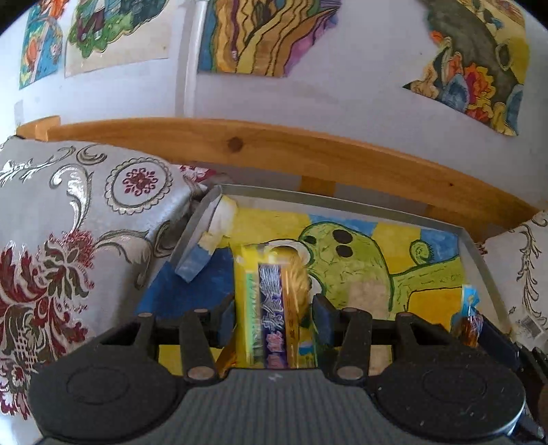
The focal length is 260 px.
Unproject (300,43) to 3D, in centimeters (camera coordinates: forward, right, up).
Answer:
(26.8, 3.3, 26.1)

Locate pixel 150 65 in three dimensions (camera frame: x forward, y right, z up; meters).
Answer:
(0.293, -0.197, 0.270)

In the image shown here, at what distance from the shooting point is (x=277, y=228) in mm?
303

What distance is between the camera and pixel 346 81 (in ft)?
0.95

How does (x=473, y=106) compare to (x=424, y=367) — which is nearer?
(x=424, y=367)

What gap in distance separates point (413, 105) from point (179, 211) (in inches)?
13.49

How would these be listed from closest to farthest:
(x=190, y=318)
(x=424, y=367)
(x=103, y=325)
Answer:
(x=424, y=367) → (x=190, y=318) → (x=103, y=325)

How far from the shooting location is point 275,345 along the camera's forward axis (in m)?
0.12

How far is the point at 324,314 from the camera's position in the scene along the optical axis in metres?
0.11

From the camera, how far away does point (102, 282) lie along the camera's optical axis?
176mm

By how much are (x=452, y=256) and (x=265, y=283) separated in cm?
29.5

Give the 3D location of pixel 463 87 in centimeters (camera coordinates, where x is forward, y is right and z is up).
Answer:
(25.5, 28.5, 22.9)

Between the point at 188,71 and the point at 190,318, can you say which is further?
the point at 188,71

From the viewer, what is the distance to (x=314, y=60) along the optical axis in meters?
0.28

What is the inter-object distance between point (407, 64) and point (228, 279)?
0.37m

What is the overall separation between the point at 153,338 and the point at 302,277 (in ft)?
0.28

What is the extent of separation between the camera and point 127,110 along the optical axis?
13.19 inches

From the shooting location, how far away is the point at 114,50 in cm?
27.3

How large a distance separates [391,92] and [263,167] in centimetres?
21.3

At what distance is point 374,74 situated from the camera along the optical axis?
0.911 ft

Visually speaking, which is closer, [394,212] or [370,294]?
[370,294]

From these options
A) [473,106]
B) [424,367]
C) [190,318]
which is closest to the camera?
[424,367]

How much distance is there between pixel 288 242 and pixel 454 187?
23.9 centimetres
